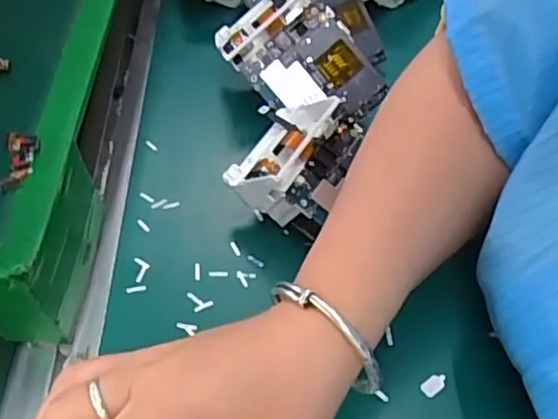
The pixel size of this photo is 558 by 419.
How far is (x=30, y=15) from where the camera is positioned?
0.400m

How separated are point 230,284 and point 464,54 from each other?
18.6cm

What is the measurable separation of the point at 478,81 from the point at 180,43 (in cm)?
29.1

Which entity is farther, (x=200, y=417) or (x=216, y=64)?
(x=216, y=64)

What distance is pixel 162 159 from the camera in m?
0.446

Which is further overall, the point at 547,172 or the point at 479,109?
the point at 479,109

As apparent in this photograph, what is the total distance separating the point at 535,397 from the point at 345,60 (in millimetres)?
252

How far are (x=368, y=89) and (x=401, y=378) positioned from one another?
0.189 metres

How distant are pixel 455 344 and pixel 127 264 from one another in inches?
7.83

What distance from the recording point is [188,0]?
0.515m

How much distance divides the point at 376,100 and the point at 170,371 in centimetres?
25.1

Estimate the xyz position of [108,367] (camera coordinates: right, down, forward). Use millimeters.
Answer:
(-70, 65, 264)

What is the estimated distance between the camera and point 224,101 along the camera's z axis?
0.479 meters

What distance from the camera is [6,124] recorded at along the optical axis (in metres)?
0.344

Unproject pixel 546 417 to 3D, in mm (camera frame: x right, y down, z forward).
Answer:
(104, 81, 249)

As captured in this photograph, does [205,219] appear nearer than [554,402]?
No

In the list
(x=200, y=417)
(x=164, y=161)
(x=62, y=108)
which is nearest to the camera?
(x=200, y=417)

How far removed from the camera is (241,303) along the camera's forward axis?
0.378 m

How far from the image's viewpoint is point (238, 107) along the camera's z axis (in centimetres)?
47.5

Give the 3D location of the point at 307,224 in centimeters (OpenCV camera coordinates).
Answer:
(1.7, 0.9, 37.1)

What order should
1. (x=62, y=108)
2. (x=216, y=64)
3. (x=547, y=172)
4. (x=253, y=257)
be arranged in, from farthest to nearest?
(x=216, y=64), (x=253, y=257), (x=62, y=108), (x=547, y=172)

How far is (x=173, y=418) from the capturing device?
9.18 inches

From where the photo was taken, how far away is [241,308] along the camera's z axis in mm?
377
